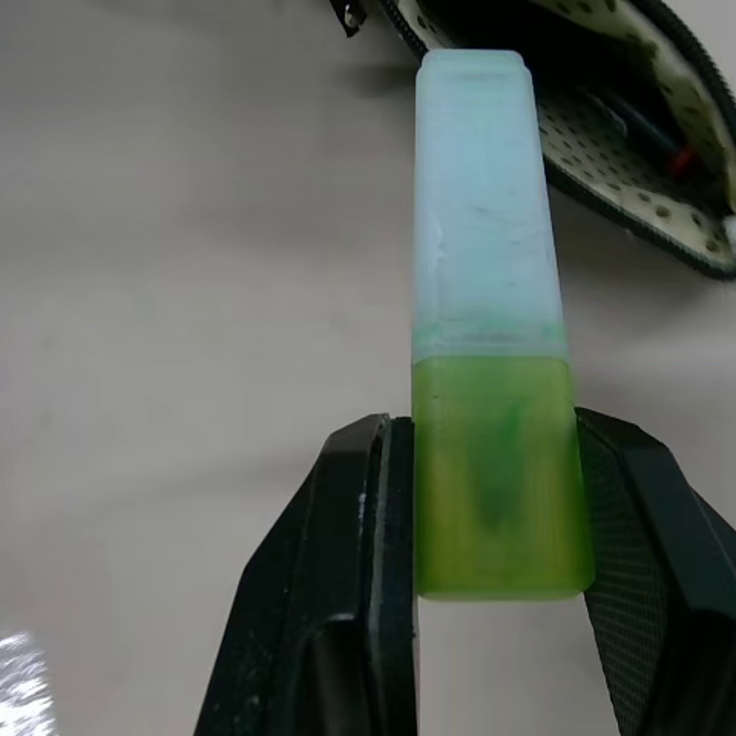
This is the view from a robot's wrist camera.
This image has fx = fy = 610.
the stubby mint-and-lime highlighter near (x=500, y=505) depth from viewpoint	82 mm
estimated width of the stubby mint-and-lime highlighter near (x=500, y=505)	24 mm
